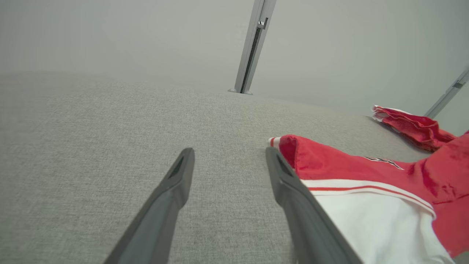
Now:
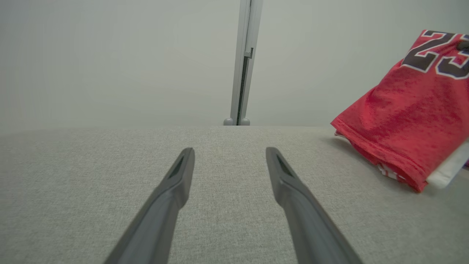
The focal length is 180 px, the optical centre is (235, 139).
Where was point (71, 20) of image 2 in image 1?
out of view
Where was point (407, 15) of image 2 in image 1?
[425, 10]
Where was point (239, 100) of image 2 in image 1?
[245, 71]
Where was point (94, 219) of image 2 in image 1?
[117, 148]
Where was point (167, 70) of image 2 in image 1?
[177, 29]
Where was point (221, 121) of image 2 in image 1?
[225, 90]
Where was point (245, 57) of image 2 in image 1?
[258, 28]
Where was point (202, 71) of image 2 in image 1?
[213, 35]
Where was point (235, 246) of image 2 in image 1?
[241, 182]
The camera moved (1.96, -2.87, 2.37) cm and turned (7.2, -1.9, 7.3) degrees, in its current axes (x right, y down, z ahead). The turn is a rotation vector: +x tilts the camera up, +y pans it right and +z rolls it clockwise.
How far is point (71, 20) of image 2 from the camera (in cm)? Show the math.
In image 1: out of view, so can't triangulate
Depth ≈ 46.9 cm
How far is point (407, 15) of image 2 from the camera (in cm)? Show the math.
In image 1: (425, 10)
Lens distortion: too large to triangulate
Depth ≈ 61.1 cm
